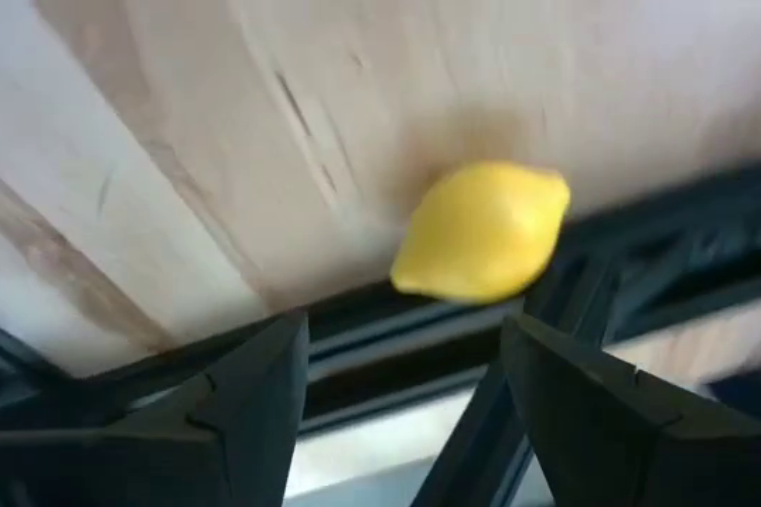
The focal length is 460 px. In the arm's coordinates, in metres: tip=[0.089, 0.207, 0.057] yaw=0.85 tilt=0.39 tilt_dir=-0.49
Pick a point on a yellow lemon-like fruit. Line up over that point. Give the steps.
Yellow lemon-like fruit: at (478, 245)
Where the gripper would land: (387, 175)
Gap right in the image ~ 0.028 m
Gap up in the image ~ -0.012 m
Image right, in the arm's axes = (cos(yaw), sin(yaw)) = (cos(0.85), sin(0.85)) = (0.660, 0.751)
Image up, in the arm's axes = (-sin(yaw), cos(yaw)) = (-0.751, 0.660)
Move = gap right * image right + gap up * image up = 0.028 * (0.660, 0.751) + (-0.012) * (-0.751, 0.660) = (0.027, 0.013) m
New position = tip + move = (0.089, 0.207) + (0.027, 0.013) = (0.116, 0.220) m
Length of the move = sqrt(0.027**2 + 0.013**2) = 0.030 m
Already lined up (within 0.02 m)? 0.030 >= 0.02, so no
